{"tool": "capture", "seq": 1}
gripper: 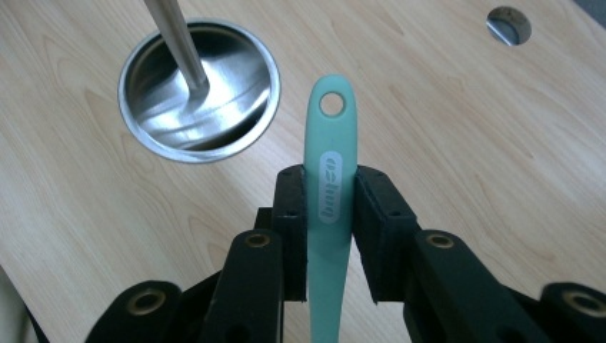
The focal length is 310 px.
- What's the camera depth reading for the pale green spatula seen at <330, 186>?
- about 10cm
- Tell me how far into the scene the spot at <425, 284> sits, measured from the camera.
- about 6cm
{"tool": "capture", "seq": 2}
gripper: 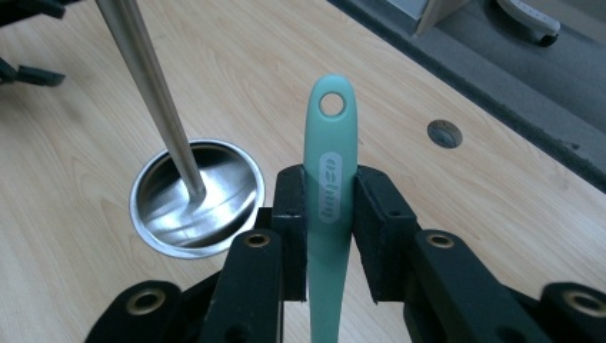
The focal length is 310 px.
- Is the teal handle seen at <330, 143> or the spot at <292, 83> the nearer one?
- the teal handle seen at <330, 143>
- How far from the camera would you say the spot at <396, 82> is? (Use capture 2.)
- about 47cm
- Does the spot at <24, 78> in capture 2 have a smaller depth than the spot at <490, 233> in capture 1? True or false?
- false
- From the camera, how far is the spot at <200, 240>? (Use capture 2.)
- about 32cm
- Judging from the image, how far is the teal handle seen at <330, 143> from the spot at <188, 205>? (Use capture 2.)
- about 29cm
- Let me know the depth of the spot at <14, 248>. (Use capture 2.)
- about 30cm
